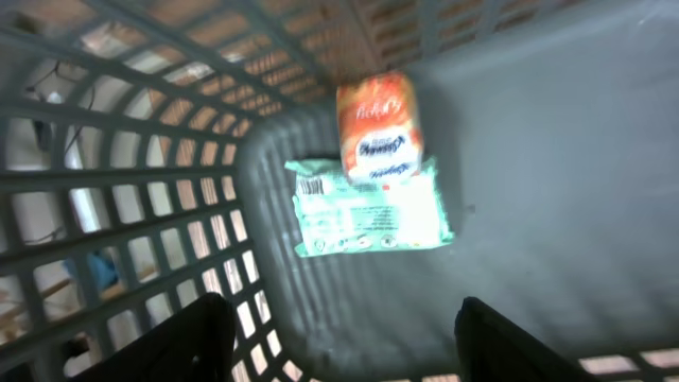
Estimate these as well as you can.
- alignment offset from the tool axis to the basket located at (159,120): left by 109mm, up by 20mm
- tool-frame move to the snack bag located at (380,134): right by 26mm, up by 7mm, forward by 148mm
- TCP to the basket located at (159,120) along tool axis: 134mm
